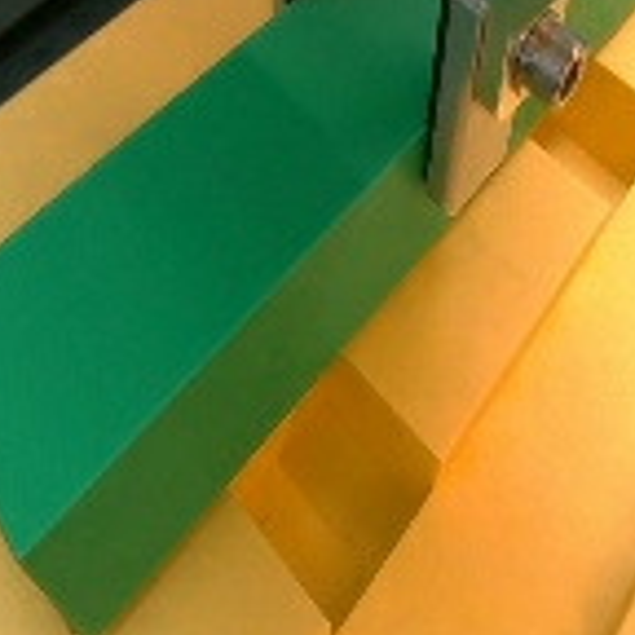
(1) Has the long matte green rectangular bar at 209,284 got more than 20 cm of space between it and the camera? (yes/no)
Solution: No
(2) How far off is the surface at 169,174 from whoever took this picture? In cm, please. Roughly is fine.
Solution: 12 cm
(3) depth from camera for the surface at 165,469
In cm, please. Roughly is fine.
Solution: 11 cm
